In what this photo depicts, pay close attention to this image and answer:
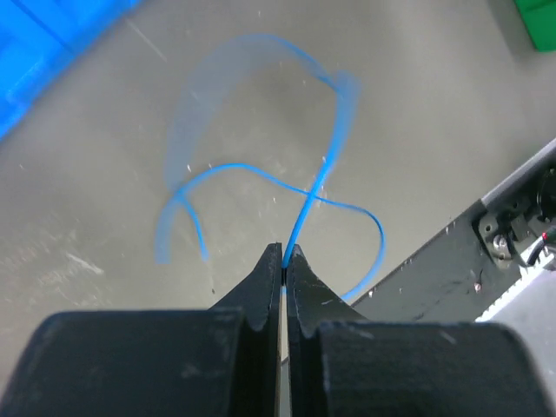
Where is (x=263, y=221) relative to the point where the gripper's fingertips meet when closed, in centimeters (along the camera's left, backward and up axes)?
(1.7, -13.7, 0.9)

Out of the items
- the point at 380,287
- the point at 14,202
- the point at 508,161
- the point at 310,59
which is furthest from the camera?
the point at 508,161

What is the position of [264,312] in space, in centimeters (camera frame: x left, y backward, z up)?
(0.4, -7.6, -2.3)

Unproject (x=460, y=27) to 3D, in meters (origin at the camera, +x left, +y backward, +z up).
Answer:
(-0.163, -0.308, 0.167)

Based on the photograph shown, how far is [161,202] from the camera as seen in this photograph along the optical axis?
258 mm

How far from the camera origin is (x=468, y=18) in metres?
0.31

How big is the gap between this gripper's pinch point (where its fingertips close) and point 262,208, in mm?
137

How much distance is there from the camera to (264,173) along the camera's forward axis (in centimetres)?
27.9

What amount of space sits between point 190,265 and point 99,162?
0.10 m

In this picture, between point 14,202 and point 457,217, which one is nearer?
point 14,202

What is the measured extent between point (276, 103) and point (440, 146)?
16.8cm

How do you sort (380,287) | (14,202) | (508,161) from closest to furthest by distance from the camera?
(14,202)
(380,287)
(508,161)

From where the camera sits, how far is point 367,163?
30.6cm

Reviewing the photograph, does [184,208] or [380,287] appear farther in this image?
[380,287]

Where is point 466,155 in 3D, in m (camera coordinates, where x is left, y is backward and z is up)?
(-0.185, -0.337, 0.054)

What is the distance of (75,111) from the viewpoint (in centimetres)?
23.1

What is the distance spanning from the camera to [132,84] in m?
0.24

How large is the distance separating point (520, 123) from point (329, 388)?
0.42 m

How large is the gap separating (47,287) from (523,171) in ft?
1.50

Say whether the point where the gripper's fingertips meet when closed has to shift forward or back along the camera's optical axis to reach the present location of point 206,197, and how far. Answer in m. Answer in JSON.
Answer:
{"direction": "forward", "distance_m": 0.119}

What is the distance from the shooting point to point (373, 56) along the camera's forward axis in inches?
11.37

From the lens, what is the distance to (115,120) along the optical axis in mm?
239

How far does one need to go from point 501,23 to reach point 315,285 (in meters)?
0.36

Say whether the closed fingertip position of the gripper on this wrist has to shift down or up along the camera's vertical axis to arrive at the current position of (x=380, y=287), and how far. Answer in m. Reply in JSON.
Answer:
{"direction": "down", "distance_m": 0.057}

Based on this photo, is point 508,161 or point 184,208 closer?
point 184,208

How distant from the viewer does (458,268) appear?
0.35 meters

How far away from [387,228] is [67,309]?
0.28m
